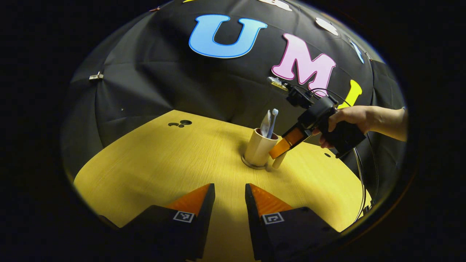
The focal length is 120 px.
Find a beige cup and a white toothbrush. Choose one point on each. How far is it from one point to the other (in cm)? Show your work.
Beige cup: at (256, 155), depth ≈ 31.9 cm
White toothbrush: at (271, 133), depth ≈ 30.1 cm
Offset in the image plane ≈ 8.1 cm
Depth offset = 31.9 − 30.1 = 1.8 cm
Total distance = √(offset in the image plane² + depth offset²) = √(8.1² + 1.8²) = 8.3 cm
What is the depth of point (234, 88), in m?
0.487
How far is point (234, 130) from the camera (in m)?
0.550
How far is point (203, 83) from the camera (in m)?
0.468
